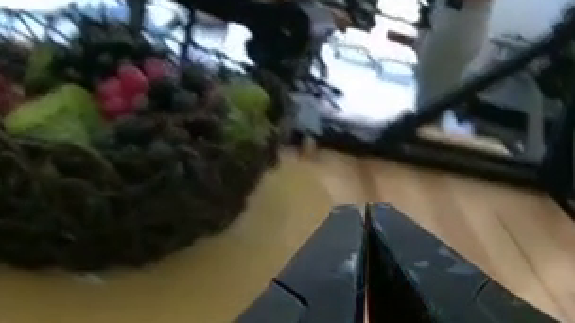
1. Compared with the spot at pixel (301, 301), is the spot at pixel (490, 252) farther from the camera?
Yep
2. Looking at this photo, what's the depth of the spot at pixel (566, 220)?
68.7 cm
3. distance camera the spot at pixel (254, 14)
69.0 cm
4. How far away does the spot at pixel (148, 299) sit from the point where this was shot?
39.3 cm
